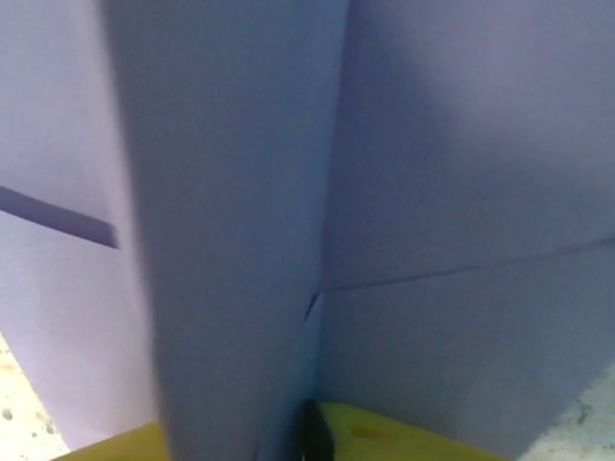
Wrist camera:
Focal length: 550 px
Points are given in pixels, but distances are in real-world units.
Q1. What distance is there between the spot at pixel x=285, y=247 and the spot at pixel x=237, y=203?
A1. 0.010m

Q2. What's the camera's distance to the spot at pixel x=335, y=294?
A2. 0.089m

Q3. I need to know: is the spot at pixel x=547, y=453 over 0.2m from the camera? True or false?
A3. False

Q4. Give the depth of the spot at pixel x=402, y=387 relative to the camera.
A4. 0.093m

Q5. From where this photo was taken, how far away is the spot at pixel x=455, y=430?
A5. 0.095m

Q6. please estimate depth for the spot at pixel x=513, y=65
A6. 0.080m

